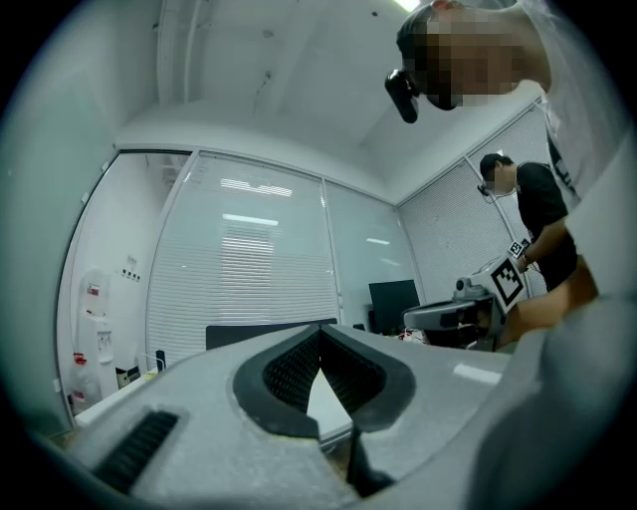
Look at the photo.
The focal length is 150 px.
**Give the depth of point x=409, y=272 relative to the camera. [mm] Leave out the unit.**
1692

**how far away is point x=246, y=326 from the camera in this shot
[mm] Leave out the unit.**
734

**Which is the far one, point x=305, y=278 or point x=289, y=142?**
point x=289, y=142

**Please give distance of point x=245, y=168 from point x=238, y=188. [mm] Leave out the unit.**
257

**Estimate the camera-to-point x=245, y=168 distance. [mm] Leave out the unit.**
1150

